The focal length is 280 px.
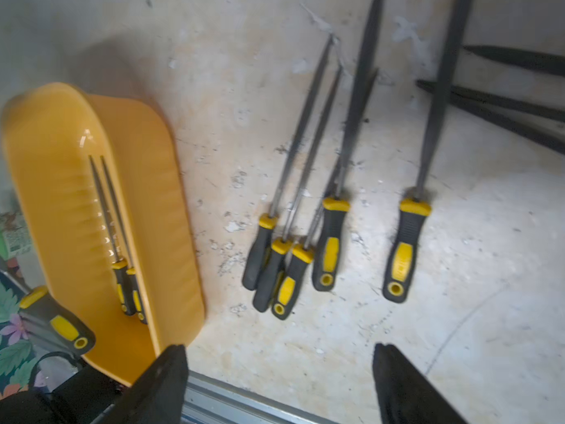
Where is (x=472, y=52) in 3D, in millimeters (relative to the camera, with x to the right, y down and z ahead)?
(91, -72, 137)

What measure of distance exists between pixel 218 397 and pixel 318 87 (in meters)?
0.313

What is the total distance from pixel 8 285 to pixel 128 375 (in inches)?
18.48

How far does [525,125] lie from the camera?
0.135 m

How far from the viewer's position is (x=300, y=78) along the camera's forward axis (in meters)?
0.174

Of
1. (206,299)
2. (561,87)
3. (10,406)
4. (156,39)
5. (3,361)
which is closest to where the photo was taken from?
(561,87)

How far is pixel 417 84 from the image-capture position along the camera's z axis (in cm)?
14.9

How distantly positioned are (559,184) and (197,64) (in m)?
0.226

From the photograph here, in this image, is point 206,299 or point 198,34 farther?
point 206,299

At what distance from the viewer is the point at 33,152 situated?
0.245 metres

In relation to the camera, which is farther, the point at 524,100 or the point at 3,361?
the point at 3,361

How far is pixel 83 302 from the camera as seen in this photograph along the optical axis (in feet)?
0.959

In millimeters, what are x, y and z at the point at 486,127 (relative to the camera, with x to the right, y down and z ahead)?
(102, -40, 143)

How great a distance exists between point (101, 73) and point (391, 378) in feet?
1.016

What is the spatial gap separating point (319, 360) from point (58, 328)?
0.189 m

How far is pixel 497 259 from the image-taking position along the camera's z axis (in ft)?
0.518

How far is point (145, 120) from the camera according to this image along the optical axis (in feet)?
0.672

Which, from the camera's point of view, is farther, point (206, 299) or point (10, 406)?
point (10, 406)

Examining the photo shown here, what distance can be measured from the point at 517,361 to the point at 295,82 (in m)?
0.202

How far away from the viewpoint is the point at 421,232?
0.161 meters

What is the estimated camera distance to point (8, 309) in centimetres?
51.6

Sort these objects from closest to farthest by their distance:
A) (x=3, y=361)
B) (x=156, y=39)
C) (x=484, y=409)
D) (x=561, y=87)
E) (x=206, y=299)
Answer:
(x=561, y=87)
(x=484, y=409)
(x=156, y=39)
(x=206, y=299)
(x=3, y=361)

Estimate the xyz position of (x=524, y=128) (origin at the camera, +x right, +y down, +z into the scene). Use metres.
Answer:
(0.113, -0.037, 0.135)
